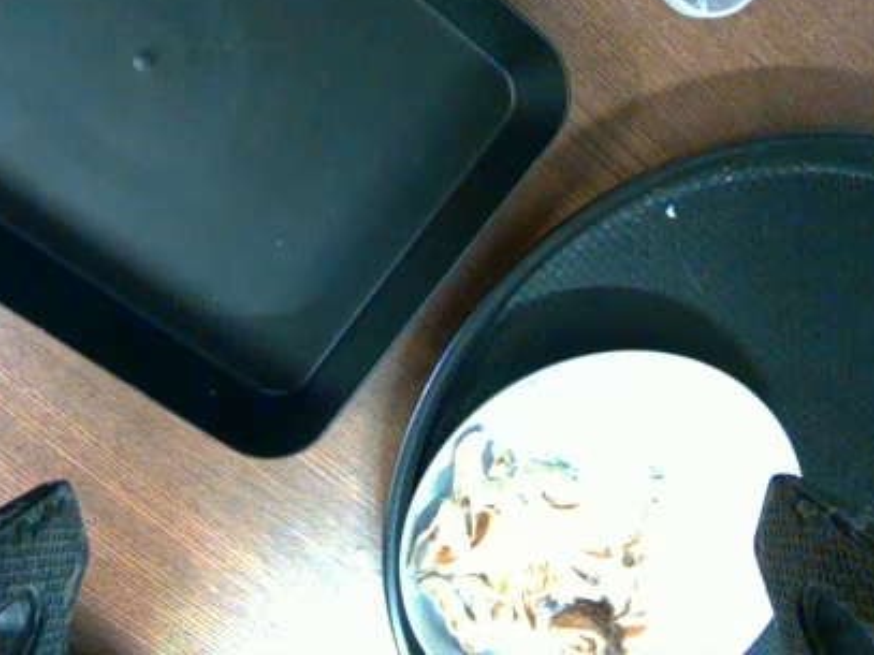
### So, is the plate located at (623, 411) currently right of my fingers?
yep

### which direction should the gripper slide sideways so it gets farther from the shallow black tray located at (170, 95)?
right

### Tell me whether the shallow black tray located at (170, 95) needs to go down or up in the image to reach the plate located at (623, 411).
down

